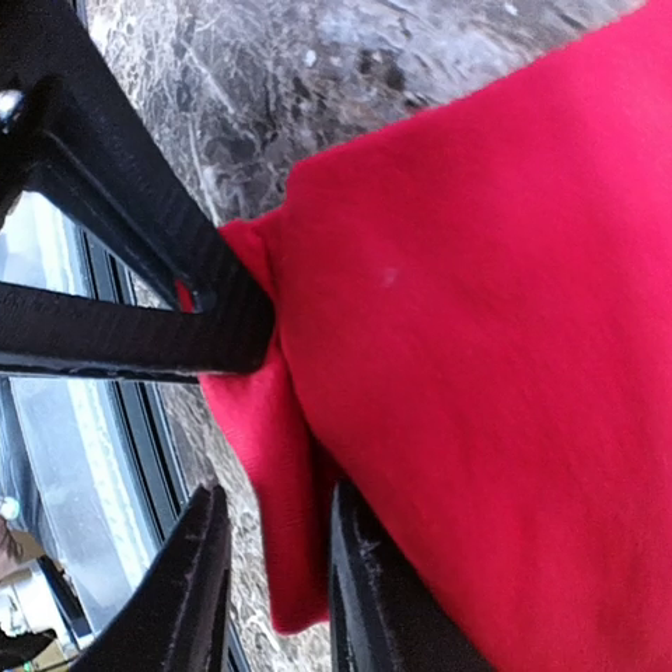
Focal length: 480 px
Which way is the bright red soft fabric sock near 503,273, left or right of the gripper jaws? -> Right
